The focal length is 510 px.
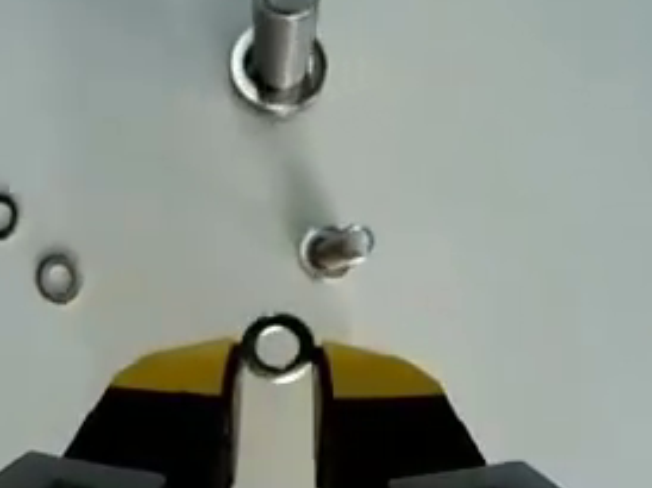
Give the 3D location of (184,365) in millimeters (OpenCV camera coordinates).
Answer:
(-28, 26, 99)

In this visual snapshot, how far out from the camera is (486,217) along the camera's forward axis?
19.7cm

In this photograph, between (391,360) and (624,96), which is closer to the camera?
(391,360)

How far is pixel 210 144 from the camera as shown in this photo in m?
0.185

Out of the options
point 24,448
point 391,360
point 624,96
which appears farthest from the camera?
point 624,96

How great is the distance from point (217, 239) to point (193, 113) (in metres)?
0.050

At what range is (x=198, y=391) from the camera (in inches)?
3.59

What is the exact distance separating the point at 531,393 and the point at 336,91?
0.489 feet

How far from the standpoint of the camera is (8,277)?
17.0 centimetres

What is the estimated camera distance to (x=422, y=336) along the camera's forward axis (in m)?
0.190

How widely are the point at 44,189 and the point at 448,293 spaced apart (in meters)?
0.162

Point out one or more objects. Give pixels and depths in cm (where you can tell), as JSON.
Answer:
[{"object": "small bolt", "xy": [334, 248]}, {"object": "washer", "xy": [277, 348], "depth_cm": 13.3}, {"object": "large bolt", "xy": [281, 44], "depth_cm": 13.8}]

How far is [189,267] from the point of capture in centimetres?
18.0

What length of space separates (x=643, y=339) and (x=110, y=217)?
239 mm

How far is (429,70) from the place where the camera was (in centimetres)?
19.9

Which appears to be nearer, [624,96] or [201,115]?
[201,115]

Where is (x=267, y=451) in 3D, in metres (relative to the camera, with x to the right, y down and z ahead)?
(-0.019, 0.079, 0.179)

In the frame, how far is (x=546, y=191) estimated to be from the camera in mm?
202
